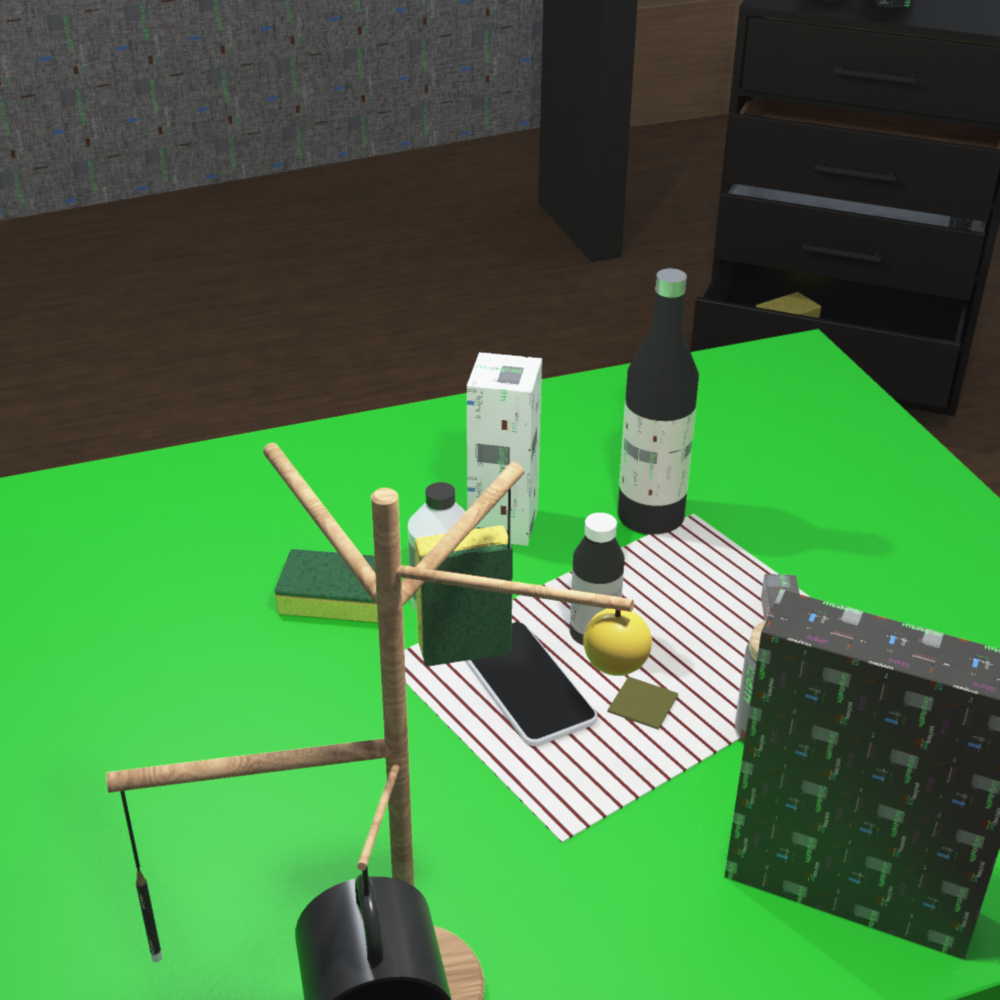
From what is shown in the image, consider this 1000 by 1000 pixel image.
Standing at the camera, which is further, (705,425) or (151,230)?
(151,230)

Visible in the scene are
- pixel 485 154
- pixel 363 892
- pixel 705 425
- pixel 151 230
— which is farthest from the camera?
pixel 485 154

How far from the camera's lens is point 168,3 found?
3597 mm

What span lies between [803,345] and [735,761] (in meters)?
0.788

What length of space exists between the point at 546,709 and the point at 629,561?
25.6 centimetres

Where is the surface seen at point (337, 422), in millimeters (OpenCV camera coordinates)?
(-201, -96, 1802)

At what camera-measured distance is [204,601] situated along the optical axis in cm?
152.4

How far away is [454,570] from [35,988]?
0.499 metres

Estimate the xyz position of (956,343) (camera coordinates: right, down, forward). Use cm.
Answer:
(82.8, -28.4, 263.9)

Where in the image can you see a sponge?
(465, 610)

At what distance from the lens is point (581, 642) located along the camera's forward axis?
146.8 cm

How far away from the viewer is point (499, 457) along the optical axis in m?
1.541

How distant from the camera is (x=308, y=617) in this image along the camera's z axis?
4.938 ft

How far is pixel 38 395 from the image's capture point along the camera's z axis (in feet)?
9.979

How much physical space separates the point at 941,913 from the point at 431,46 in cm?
325.4

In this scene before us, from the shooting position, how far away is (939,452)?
1.759 meters

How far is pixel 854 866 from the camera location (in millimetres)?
1165

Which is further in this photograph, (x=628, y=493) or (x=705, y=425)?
(x=705, y=425)
